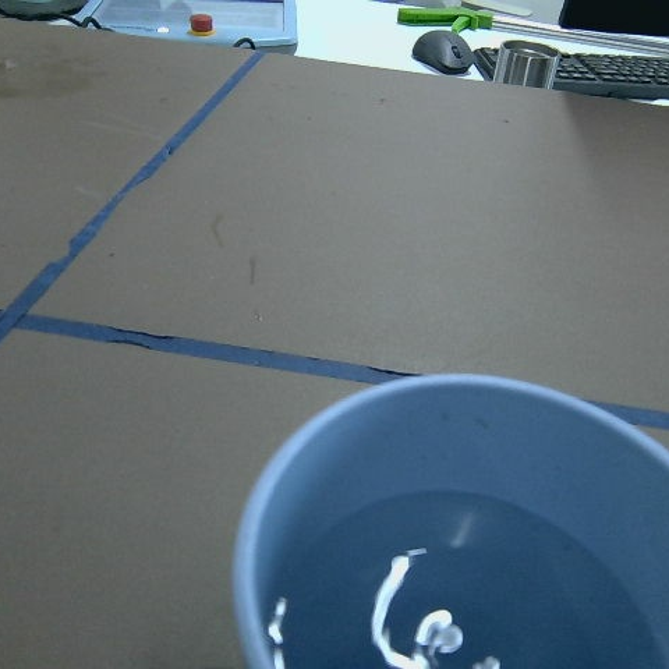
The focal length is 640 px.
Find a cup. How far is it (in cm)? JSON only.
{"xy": [526, 63], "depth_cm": 60.0}
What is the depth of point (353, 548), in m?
0.201
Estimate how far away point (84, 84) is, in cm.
50.2
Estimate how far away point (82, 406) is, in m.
0.248
